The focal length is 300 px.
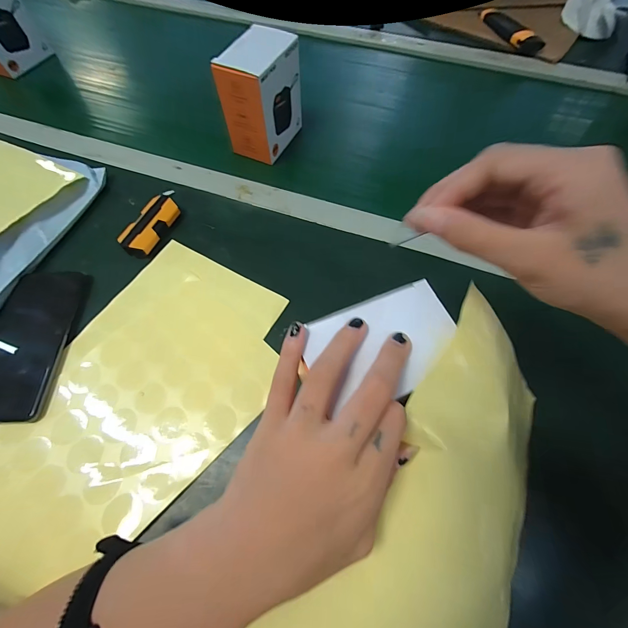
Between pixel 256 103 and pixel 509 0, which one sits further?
pixel 509 0

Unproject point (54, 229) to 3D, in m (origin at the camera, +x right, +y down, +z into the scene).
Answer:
(-0.306, -0.100, 0.358)

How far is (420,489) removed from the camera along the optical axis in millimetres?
175

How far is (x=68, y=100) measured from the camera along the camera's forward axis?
0.606 meters

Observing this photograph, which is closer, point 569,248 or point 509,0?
point 569,248

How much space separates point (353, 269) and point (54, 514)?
33.9cm

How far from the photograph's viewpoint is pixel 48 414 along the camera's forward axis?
0.910ft

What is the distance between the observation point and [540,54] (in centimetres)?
52.6

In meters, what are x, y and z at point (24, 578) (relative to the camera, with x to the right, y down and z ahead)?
(-0.204, 0.186, 0.214)

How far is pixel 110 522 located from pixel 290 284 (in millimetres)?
256

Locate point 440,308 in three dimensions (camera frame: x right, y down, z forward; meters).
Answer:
(0.081, -0.004, 0.194)

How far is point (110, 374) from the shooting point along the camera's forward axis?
0.296 metres

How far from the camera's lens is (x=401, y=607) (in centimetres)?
18.1

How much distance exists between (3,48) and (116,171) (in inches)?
14.15

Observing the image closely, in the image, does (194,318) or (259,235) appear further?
(259,235)

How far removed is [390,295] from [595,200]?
0.105 meters

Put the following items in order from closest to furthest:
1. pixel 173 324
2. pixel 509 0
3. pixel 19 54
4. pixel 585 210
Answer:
pixel 585 210, pixel 173 324, pixel 19 54, pixel 509 0

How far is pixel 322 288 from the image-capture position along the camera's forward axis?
0.333m

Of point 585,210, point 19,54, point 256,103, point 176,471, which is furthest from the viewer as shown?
point 19,54

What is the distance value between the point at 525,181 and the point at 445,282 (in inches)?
7.16

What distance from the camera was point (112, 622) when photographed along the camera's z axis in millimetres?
150

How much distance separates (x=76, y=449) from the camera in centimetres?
26.2

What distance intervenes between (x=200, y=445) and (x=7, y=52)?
728mm
